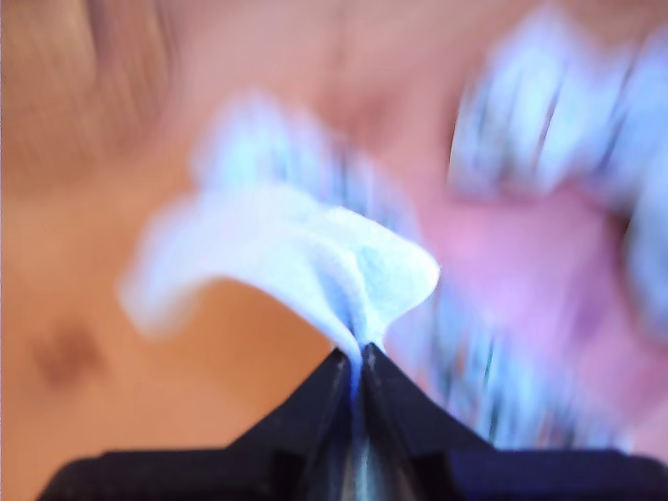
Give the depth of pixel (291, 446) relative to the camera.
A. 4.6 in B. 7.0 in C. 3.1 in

C.

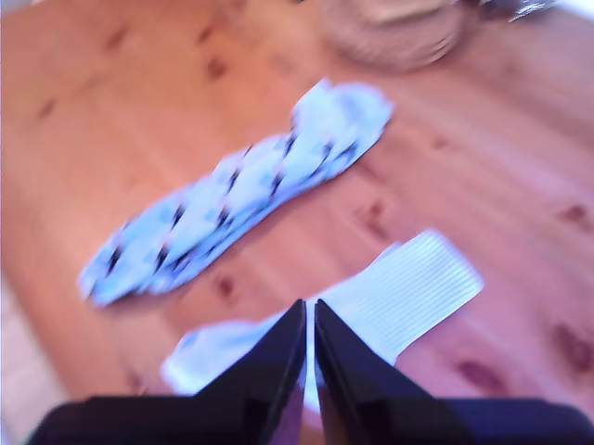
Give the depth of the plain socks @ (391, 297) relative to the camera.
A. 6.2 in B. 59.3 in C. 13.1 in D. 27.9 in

C.

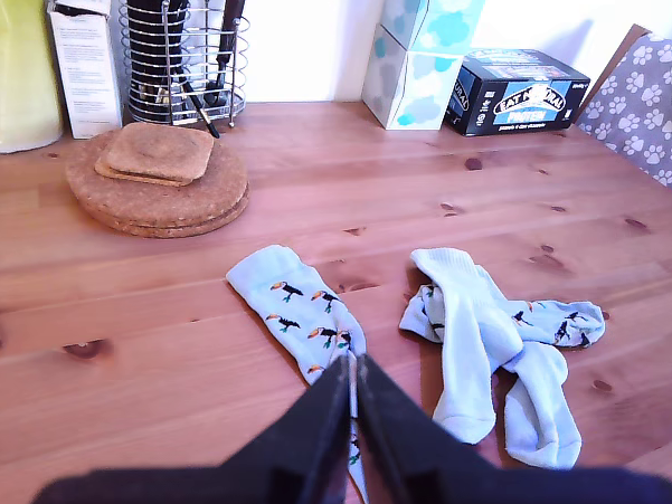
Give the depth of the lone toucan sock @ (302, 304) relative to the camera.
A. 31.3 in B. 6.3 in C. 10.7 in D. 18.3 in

D.

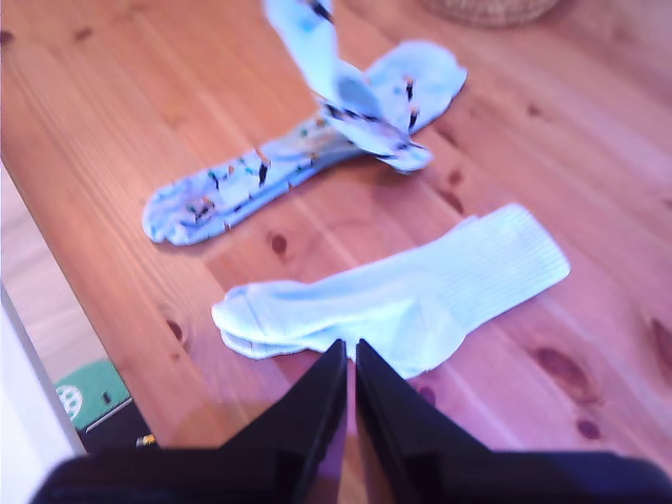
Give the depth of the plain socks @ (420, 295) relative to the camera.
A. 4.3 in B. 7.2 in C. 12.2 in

C.

